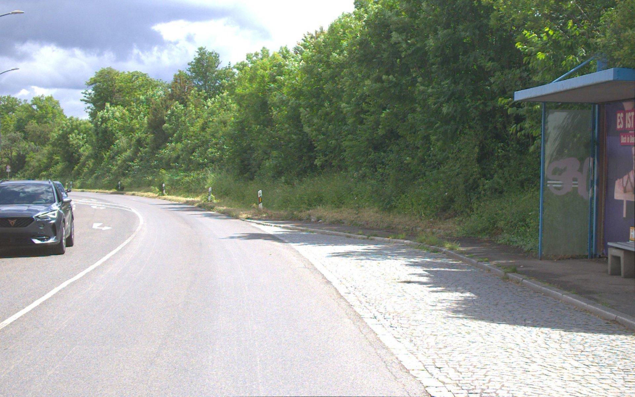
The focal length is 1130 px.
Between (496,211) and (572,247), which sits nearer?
(572,247)

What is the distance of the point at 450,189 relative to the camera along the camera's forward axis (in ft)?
105

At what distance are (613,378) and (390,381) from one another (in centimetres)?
181

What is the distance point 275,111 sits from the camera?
55241mm

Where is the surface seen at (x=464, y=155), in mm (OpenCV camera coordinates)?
(3726, -953, 28242)

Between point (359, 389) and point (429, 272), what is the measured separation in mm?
10019

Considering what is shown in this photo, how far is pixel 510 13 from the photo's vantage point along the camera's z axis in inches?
1018

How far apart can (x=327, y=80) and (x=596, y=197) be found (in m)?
29.4

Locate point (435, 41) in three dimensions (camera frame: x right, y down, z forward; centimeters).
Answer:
(316, -400, 2991)

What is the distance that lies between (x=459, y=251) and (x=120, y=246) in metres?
8.07

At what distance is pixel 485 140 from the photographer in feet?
92.3

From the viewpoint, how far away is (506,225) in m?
26.0

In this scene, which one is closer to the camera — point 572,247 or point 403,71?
point 572,247

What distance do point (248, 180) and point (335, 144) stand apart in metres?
17.1

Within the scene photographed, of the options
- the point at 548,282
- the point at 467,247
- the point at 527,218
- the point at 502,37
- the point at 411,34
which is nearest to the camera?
the point at 548,282

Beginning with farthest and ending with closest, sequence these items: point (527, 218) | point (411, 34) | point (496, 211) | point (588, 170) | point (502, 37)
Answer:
point (411, 34) → point (502, 37) → point (496, 211) → point (527, 218) → point (588, 170)

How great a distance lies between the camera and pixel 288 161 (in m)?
49.1

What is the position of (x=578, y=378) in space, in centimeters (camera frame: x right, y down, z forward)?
(206, 143, 885)

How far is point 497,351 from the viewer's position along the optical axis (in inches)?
396

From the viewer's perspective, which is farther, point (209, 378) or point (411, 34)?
point (411, 34)

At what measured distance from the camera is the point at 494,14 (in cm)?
2770

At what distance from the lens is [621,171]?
18824mm

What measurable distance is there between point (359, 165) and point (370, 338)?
111 ft
